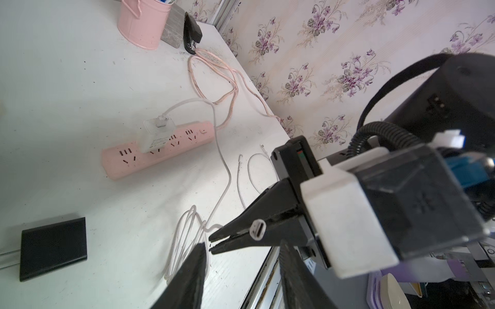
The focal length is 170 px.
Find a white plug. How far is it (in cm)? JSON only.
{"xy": [257, 229], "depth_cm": 13.5}
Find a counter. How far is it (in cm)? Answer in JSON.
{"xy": [67, 88], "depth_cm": 28.9}
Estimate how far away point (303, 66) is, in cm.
68.5
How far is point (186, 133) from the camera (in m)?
0.368
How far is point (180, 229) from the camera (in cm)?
30.6
